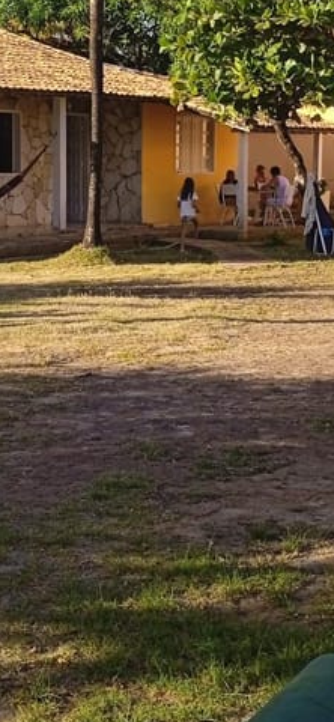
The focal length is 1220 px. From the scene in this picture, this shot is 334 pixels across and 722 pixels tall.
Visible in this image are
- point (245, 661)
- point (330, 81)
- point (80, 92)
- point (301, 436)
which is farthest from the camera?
point (80, 92)

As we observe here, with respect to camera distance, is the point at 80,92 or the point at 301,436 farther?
the point at 80,92

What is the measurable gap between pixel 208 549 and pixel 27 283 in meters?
10.1

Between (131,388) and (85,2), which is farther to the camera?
(85,2)

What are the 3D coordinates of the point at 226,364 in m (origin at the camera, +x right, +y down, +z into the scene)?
(0.43, 0.02, 8.81)

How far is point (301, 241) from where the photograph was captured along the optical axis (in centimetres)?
2139

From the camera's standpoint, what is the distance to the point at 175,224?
23551mm

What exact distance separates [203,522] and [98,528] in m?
0.42

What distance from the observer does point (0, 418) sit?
22.8 feet

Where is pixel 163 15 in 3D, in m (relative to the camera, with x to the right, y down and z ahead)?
(-0.09, -8.65, 30.08)

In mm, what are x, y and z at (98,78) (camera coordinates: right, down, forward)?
(-954, -3923, 16766)

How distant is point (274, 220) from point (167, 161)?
8.02ft

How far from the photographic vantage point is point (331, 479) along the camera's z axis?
5.60 metres

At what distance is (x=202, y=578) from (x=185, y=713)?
1.05m

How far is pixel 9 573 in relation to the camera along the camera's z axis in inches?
172

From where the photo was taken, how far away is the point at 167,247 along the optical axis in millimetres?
19790

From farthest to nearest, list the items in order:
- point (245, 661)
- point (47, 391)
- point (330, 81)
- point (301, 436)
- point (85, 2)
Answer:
point (85, 2) > point (330, 81) > point (47, 391) > point (301, 436) > point (245, 661)

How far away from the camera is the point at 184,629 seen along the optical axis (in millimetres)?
3802

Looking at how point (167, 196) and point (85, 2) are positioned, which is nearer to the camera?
point (167, 196)

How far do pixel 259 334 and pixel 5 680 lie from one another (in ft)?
23.4

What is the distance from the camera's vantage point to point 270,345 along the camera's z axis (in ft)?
32.2

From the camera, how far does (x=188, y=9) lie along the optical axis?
58.3 feet

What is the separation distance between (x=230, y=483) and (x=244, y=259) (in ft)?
41.5
